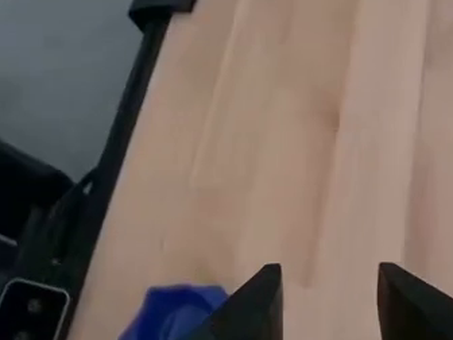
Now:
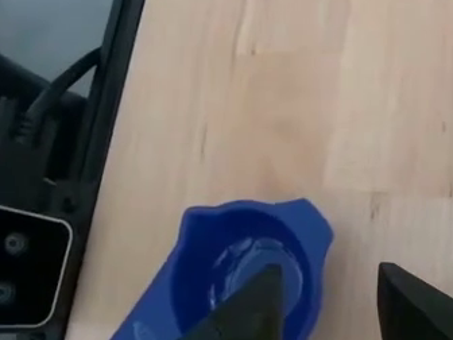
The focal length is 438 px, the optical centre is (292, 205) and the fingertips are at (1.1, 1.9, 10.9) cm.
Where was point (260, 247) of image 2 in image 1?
[190, 313]
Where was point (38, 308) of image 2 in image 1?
out of view
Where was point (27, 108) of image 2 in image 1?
[49, 213]
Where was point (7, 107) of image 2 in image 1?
[37, 214]
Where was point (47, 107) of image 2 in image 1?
[62, 211]
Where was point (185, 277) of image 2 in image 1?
[144, 331]
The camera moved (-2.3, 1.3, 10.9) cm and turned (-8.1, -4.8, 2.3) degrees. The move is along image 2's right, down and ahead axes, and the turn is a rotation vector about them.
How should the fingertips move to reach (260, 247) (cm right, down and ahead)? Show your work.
Match in image 1: (190, 313)
Lens distortion: small
Corrected for the turn = (190, 313) rotated by (8.1, 4.8, -2.3) degrees = (233, 251)
Shift in x = 233 - 260 = -27 px
Pixels from centre = 233 - 292 = -59 px
Depth = (focal length * move right - pixels from centre * move ahead) / shift = (438 * (-2.3) - (-59) * 10.9) / (-27) = (-1007.4 - (-643.1)) / (-27) = -364.3 / (-27) = 13.5 cm
Right of the camera = (x - centre x) * depth / focal length = (260 - 292) * 13.5 / 438 = -1.0 cm
Down from the camera = (y - centre y) * depth / focal length = (247 - 205) * 13.5 / 438 = 1.3 cm
From the fingertips = (right, down, depth) - fingertips = (-1.0, 1.3, 13.5) - (1.1, 1.9, 10.9) = (-2.1, -0.6, 2.6) cm
Between the fingers? no
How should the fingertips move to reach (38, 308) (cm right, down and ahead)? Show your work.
Match in image 1: out of view, so can't triangulate
Depth ~ 17.3 cm
Right of the camera ~ -10.2 cm
Down from the camera ~ 4.1 cm
From the fingertips = (right, down, depth) - fingertips = (-10.2, 4.1, 17.3) - (1.1, 1.9, 10.9) = (-11.3, 2.2, 6.4) cm
Between the fingers? no
